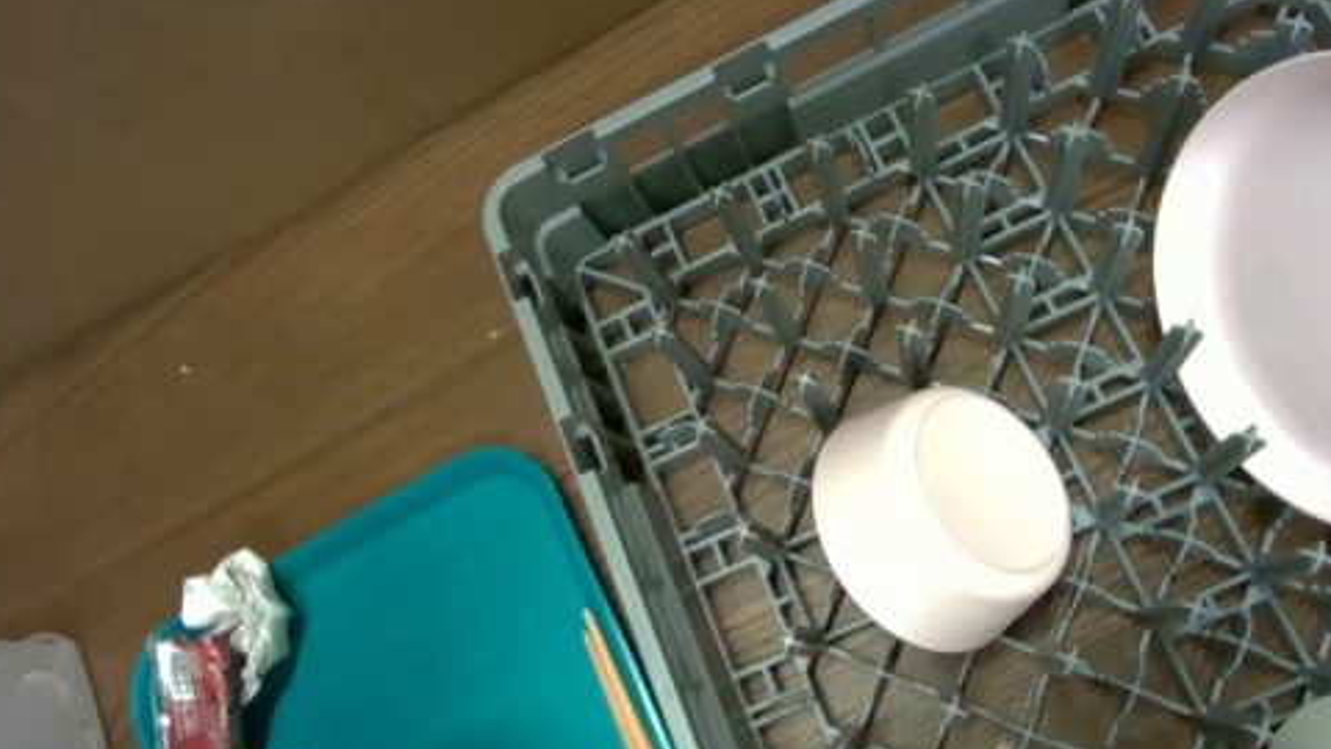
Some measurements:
Give an estimate of the distance between the teal tray at [433, 697] and the white cup at [938, 486]. I need it in centimetres. Format: JSON
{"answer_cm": 32.8}
Where along the depth axis is the white cup at [938, 486], counting from the camera (centimetres)? Format: JSON
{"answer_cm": 36.3}
Not the length, the width: how wide is the white cup at [938, 486] (centimetres)? Format: JSON
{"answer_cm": 10.8}
What's the camera depth reading for the teal tray at [433, 697] (centimetres)? Format: JSON
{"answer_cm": 52.1}
